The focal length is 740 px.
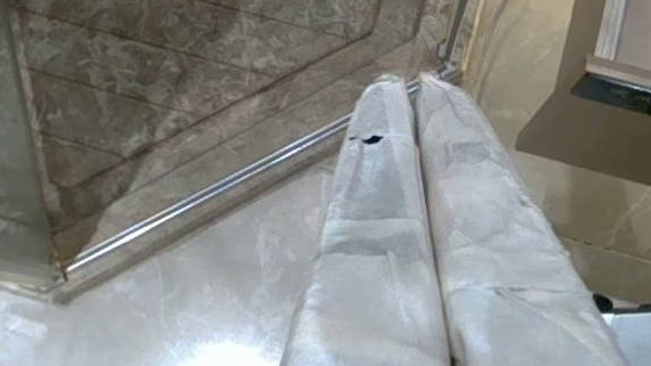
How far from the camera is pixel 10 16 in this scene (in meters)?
0.974

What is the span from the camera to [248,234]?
0.921 meters

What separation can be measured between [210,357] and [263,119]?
29.2cm

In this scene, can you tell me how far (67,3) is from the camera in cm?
97.2

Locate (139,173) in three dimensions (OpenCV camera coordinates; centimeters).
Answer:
(-22.7, -1.2, 92.3)

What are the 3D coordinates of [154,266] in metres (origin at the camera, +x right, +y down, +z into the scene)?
(-0.205, 0.099, 0.912)

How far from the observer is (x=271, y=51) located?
0.953 m

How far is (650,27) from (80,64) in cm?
67.3

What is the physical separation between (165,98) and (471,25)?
0.401 m

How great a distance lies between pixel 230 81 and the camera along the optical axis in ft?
3.098

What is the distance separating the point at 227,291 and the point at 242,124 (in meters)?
0.204

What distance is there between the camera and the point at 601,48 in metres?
0.586

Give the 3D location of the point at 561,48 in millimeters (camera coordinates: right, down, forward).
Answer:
(312, -179, 977)

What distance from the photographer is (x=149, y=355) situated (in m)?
0.889

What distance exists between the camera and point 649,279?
3.006 feet

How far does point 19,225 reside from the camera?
78.2cm

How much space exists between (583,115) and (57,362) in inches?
25.45

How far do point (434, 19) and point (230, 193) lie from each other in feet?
1.126
